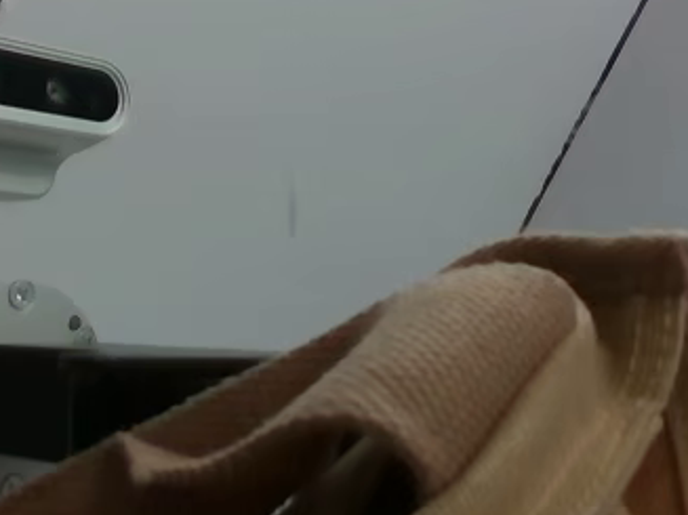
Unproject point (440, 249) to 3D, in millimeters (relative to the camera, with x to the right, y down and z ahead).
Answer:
(68, -6, 900)

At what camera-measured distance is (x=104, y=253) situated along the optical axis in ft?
2.606

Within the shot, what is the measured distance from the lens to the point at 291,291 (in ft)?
2.801

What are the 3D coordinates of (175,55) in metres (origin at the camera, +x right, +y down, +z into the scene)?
(-0.107, -0.128, 0.800)

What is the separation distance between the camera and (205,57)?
0.809 metres

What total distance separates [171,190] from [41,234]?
8.8 cm

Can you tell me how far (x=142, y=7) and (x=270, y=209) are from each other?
15.6 cm

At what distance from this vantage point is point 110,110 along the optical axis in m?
0.357

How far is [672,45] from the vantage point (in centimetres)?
91.0

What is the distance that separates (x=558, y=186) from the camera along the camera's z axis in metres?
0.935

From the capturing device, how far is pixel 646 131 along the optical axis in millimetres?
887

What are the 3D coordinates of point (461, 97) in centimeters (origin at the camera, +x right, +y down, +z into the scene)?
(8.2, -11.2, 89.4)

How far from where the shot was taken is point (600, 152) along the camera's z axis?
0.916 metres

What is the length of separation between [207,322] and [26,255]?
0.128 metres

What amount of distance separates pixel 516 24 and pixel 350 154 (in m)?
0.159

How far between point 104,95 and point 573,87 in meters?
0.628

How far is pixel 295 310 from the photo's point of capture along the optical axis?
85.7 centimetres

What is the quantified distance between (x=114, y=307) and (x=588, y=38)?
39.8 centimetres
